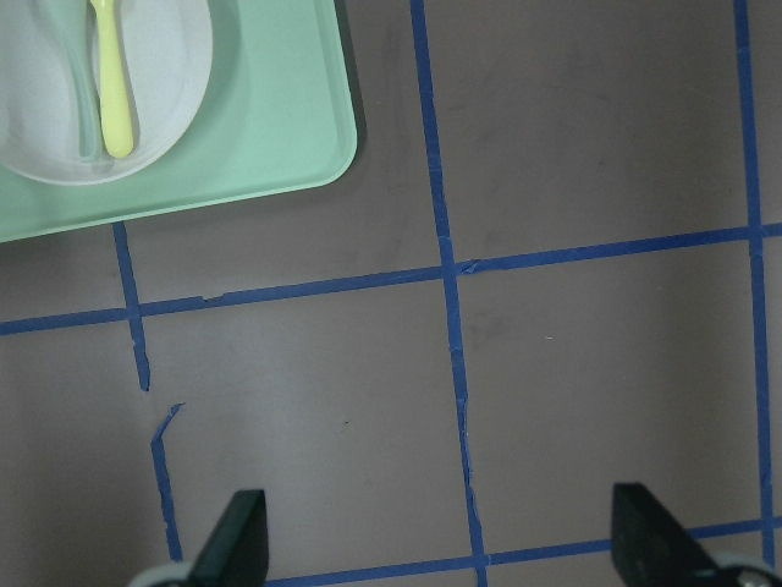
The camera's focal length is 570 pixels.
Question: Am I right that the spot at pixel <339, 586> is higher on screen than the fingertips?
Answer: No.

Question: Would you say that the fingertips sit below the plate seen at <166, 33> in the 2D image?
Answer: Yes.

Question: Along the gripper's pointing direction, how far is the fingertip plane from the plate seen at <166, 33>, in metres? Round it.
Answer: Around 0.27 metres forward.

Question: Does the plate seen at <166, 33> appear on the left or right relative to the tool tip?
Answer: I'd say left.

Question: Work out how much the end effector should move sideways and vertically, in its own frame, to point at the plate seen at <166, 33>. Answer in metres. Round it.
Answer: It's 0.18 metres left and 0.22 metres up.

